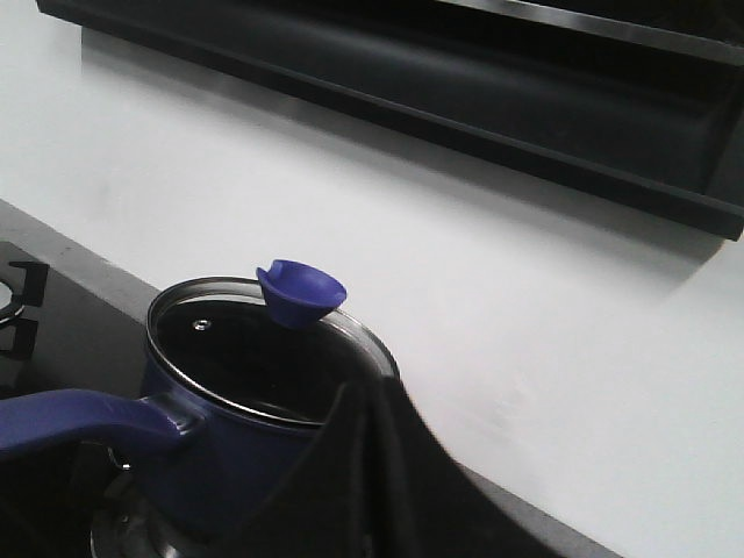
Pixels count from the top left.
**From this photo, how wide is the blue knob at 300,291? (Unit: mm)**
~48 mm.

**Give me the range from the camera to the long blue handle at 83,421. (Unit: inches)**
~9.7 in.

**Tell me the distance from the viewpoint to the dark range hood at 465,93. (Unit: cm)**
~52.9 cm.

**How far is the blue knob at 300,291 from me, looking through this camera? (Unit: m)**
~0.391 m.

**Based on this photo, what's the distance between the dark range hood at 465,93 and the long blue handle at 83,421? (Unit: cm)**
~41.8 cm.

